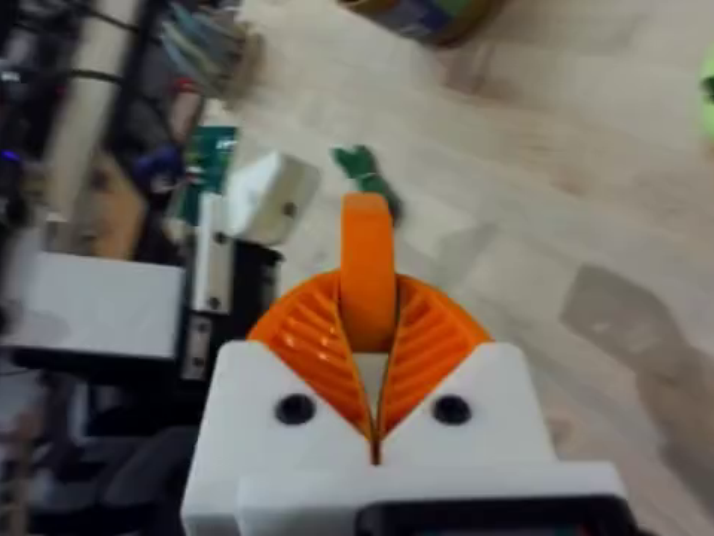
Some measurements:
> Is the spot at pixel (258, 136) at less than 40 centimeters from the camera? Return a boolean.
false
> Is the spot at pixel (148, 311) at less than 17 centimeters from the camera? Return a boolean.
false
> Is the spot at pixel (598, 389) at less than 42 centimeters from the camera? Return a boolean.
true
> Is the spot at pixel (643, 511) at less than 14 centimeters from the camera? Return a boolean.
false
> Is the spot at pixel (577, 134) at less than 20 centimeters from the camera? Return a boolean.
false
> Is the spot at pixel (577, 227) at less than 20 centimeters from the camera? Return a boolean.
false
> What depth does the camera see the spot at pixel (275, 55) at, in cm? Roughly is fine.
approx. 79 centimeters
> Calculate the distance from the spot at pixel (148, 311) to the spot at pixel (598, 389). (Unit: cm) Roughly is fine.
approx. 27 centimeters
